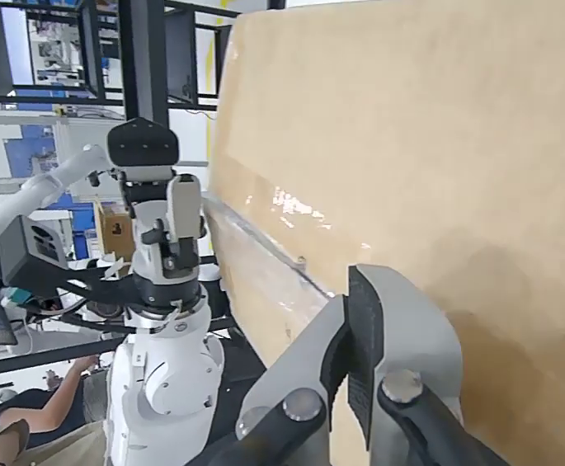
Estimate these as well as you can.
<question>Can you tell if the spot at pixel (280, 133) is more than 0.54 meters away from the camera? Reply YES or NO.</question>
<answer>NO</answer>
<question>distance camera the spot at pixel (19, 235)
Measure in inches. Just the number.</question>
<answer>12.9</answer>
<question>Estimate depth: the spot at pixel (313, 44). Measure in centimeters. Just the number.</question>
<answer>20.6</answer>
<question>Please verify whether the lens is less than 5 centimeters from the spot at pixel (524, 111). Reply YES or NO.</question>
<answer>NO</answer>
